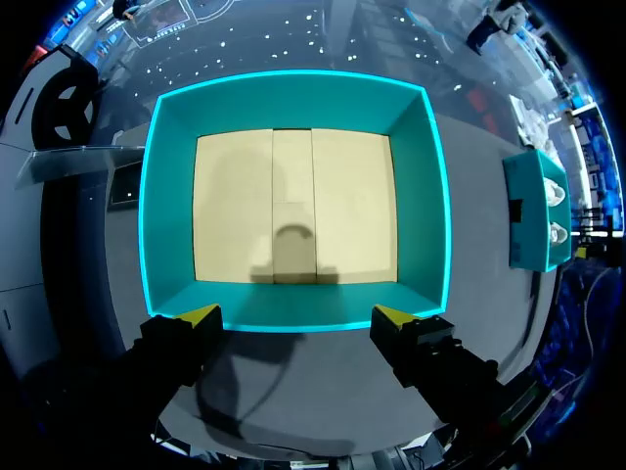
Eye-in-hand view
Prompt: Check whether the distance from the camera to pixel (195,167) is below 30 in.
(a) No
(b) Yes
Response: (b) Yes

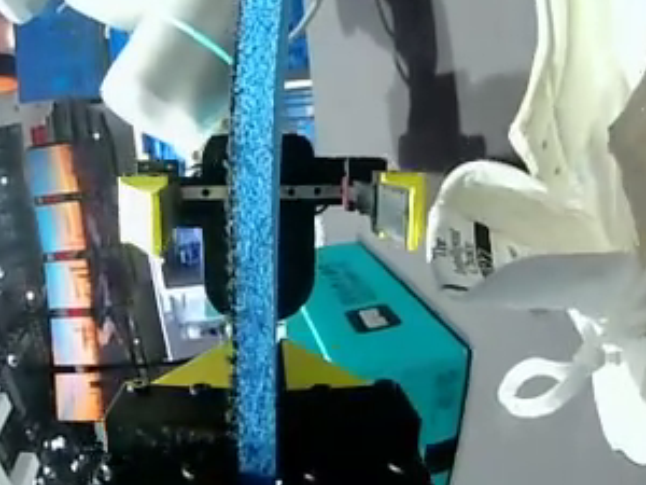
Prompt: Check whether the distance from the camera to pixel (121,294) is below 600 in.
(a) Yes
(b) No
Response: (a) Yes

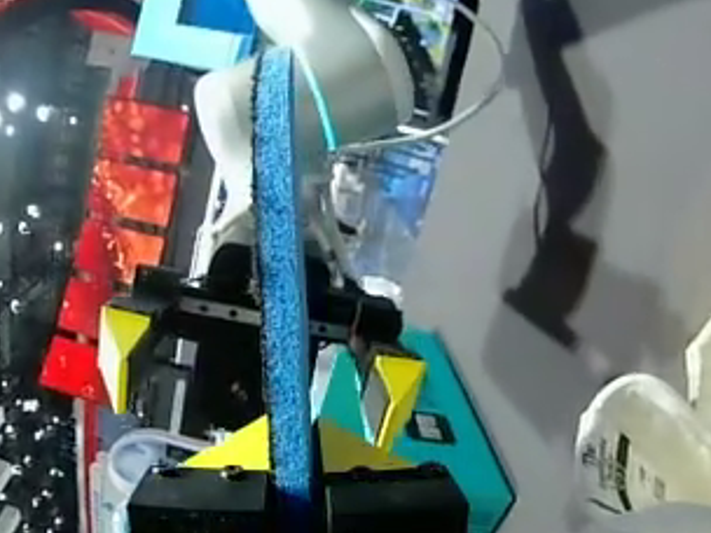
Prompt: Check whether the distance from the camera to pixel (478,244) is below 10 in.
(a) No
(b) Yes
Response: (a) No

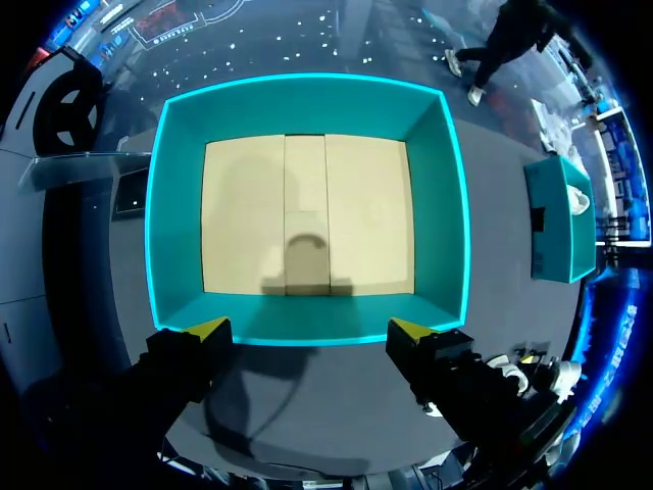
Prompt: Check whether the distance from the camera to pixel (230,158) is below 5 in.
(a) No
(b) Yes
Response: (a) No

